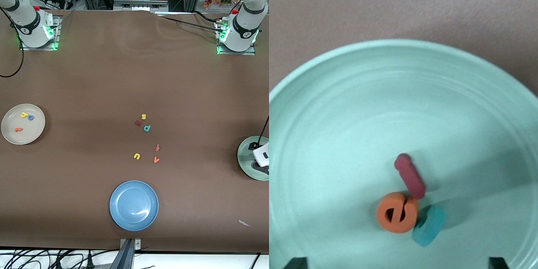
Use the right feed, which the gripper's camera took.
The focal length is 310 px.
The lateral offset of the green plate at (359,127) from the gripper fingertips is 24 millimetres to the left.
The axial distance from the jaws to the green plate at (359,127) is 24 millimetres.
